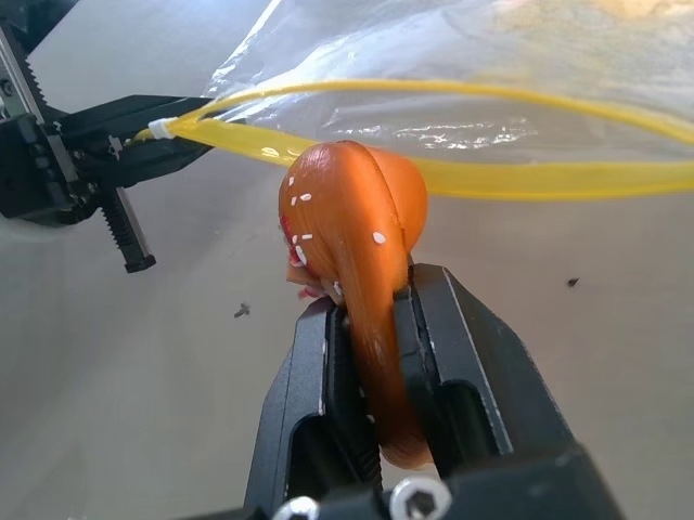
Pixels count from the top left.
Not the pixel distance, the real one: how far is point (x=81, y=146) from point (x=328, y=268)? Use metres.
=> 0.144
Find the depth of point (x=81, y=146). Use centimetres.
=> 17.0
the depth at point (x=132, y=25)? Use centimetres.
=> 35.3
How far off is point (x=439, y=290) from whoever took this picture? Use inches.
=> 2.8
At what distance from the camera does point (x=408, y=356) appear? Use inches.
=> 2.5
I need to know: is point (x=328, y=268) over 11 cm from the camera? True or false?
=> False
